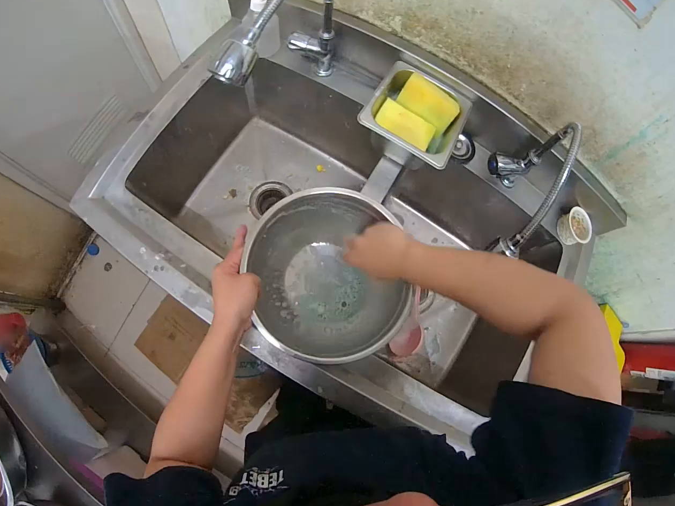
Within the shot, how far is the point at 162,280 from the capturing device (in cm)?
48.4

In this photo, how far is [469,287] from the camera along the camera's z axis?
0.348 metres

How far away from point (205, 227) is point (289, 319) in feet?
1.485

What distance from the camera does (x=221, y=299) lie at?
14.80 inches

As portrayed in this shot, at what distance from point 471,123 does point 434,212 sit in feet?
0.847

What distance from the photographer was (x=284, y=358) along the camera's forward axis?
0.488 m

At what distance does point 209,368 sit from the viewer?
0.338 m

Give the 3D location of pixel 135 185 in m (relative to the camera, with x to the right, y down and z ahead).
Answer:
(-0.402, -0.136, 0.565)

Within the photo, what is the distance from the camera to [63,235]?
1025 mm

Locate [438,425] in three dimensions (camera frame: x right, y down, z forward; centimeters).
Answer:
(18.2, 30.0, 50.4)

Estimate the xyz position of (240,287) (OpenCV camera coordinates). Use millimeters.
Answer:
(-115, 42, 384)

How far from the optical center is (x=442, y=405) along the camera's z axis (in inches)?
20.23

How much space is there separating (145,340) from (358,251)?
116.0cm

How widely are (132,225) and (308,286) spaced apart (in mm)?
335

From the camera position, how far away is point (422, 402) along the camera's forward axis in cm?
51.1

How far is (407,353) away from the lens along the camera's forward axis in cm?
78.7

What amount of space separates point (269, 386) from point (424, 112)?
45.81 inches
